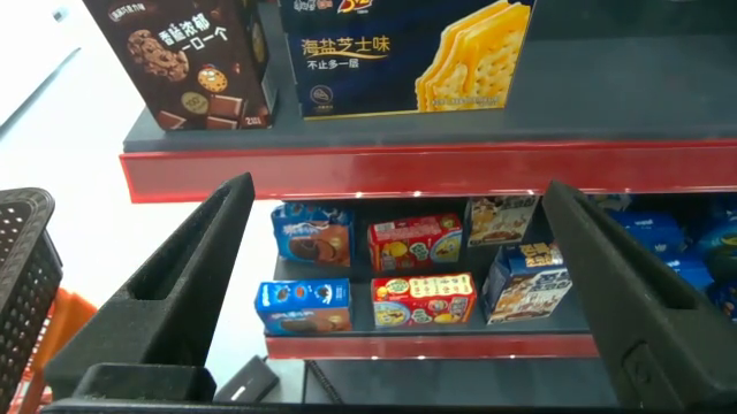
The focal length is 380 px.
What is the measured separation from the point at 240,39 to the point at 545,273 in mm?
444

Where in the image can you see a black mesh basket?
(23, 265)

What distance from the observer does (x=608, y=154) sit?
0.889 ft

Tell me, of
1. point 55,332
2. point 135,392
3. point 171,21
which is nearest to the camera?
point 135,392

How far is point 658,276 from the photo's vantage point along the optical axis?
87 millimetres

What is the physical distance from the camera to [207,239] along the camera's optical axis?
9.5cm

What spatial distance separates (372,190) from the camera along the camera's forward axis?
28.3cm

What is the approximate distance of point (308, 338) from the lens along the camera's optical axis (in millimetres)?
585

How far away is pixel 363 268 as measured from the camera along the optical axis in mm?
649

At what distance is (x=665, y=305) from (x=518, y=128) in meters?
0.215

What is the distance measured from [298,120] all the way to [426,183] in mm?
107

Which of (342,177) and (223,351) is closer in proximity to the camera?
(342,177)

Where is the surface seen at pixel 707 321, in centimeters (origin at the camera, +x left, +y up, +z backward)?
(-6.8, -2.2, -7.6)

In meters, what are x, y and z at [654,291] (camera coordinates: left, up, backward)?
(-0.066, -0.019, -0.088)

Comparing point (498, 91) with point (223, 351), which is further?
point (223, 351)

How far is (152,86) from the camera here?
0.256m

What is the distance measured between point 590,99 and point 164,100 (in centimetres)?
32.3

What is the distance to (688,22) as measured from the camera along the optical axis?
360 millimetres
